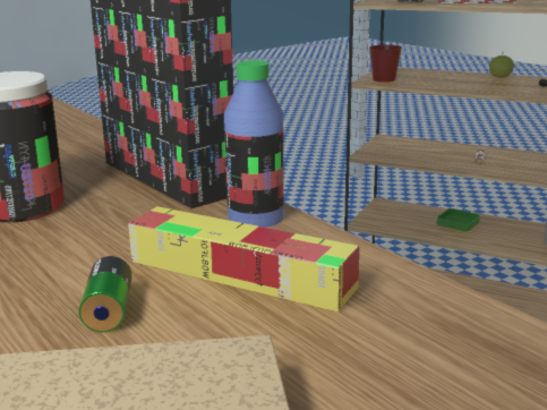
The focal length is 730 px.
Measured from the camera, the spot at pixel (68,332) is 52.8 cm away.
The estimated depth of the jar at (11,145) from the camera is 68.8 cm.
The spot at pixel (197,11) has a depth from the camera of 68.8 cm.
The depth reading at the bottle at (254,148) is 67.3 cm.
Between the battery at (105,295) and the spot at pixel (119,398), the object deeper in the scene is the battery at (105,295).
